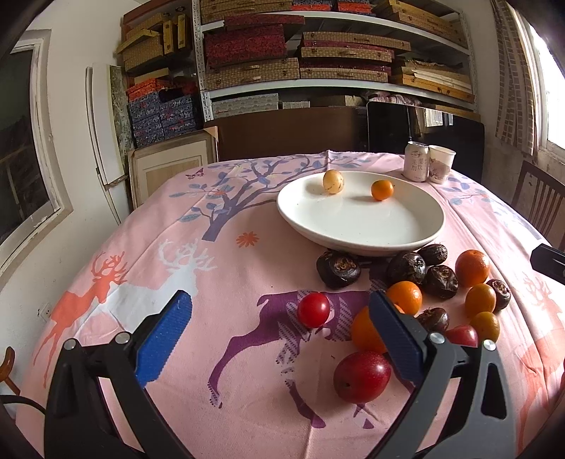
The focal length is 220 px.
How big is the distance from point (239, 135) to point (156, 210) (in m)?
0.909

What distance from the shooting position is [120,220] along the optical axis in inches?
46.53

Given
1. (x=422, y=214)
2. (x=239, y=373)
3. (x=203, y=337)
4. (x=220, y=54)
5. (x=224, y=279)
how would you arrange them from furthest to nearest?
(x=220, y=54), (x=422, y=214), (x=224, y=279), (x=203, y=337), (x=239, y=373)

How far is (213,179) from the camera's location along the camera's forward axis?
1.781 ft

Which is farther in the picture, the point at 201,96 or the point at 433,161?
the point at 201,96

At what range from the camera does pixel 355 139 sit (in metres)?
1.123

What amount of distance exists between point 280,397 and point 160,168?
138.0 centimetres

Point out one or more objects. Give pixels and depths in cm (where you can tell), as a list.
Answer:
- wooden chair [540,205]
- white plate [360,240]
- paper cup [440,164]: 39.1 cm
- red tomato [313,310]: 16.8 cm
- drink can [417,161]: 41.3 cm
- small orange [382,190]: 33.9 cm

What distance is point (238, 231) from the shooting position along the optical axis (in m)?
0.317

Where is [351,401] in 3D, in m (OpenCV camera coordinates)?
(0.048, 0.112, 0.105)

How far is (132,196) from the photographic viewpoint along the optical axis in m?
1.208

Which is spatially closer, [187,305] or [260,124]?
[187,305]

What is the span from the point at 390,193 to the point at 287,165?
0.309 metres

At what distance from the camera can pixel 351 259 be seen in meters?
0.217

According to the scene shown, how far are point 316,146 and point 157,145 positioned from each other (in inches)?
38.69

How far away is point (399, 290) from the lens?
16.3 cm

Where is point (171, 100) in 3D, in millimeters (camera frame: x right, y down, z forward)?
(-702, -861, 1096)

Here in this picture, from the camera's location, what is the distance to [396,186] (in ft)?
1.189
